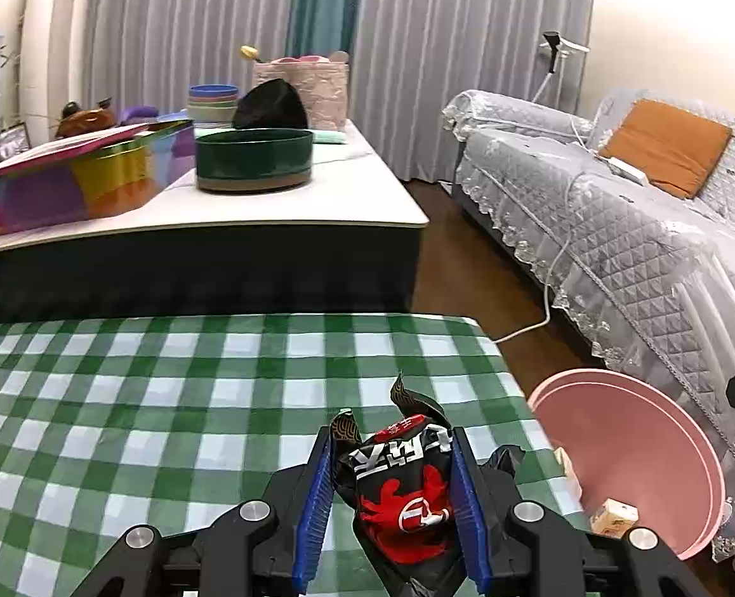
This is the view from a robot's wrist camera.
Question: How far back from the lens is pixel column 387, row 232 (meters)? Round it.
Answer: 0.4 metres.

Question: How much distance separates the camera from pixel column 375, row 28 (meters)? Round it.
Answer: 1.7 metres.

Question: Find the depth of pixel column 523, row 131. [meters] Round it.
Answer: 1.6 metres.

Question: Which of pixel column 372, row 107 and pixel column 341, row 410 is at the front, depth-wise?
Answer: Pixel column 341, row 410.

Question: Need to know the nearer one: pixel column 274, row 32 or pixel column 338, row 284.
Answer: Pixel column 338, row 284.

